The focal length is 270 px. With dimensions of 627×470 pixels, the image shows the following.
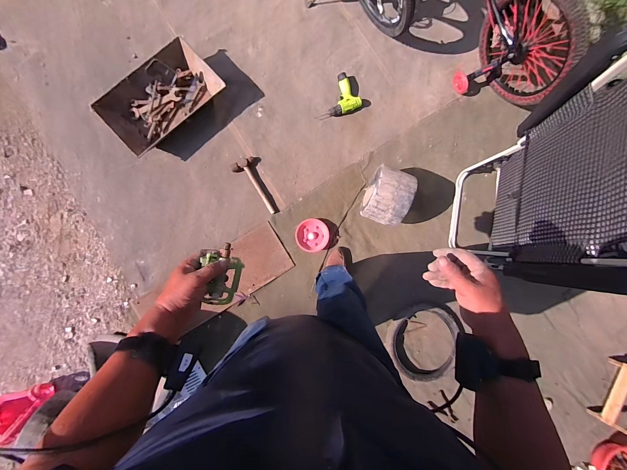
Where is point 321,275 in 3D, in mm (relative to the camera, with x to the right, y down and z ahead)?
(36, 192, 1279)

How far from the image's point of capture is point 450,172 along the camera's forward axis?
4.701 ft

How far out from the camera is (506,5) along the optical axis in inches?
44.46

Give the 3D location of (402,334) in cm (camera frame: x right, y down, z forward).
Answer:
(43.1, 48.3, 130.2)

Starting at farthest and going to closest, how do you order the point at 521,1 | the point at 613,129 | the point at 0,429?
the point at 0,429 → the point at 521,1 → the point at 613,129

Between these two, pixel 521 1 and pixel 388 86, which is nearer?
pixel 521 1

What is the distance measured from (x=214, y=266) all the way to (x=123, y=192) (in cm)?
115.3

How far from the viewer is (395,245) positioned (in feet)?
4.520

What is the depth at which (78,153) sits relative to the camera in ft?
4.257

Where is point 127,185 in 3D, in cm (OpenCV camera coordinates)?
(-89.9, -24.1, 130.3)

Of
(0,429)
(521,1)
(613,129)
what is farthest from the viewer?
(0,429)

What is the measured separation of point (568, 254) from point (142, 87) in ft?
5.727

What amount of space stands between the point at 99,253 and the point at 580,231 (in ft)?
6.113

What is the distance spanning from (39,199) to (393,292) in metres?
1.772

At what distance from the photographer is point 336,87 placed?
54.07 inches

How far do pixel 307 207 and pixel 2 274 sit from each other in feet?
4.969

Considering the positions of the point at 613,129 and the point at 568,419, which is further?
the point at 568,419

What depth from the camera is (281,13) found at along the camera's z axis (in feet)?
4.545

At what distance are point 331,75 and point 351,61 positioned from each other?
0.136 metres

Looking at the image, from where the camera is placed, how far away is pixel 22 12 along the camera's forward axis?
1.260 metres

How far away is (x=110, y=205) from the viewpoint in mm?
1315

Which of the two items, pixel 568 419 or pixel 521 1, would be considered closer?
pixel 521 1

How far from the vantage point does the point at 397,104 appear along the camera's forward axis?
140.0 cm
